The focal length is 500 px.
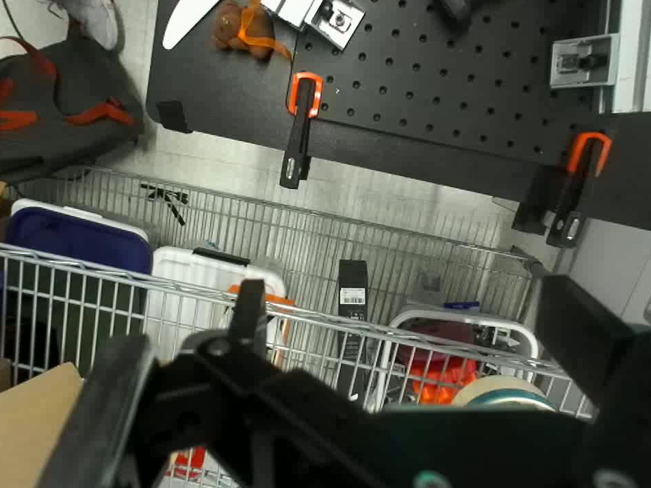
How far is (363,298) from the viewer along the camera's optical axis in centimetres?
109.1

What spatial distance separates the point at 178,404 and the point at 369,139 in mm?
447

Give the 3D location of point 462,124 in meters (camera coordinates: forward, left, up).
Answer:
(0.488, -0.132, 0.116)

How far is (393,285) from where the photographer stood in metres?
1.330

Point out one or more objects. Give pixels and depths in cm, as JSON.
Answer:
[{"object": "black table", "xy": [420, 148], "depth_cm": 52.1}]

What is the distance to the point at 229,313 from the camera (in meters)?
1.010

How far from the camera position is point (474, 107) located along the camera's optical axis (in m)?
0.483

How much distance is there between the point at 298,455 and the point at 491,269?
1263 mm

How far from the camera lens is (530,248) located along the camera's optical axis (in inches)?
51.82

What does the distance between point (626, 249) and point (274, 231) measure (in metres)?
0.801

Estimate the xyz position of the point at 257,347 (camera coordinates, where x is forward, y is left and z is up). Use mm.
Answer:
(126, 17, -26)

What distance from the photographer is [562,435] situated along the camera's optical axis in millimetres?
91

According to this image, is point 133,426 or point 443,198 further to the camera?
point 443,198

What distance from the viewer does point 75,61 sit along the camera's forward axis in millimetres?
1153

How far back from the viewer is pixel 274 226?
132.8cm

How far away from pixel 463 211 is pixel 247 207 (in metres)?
0.563

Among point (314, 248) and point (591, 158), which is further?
point (314, 248)

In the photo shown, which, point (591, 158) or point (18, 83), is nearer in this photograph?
point (591, 158)
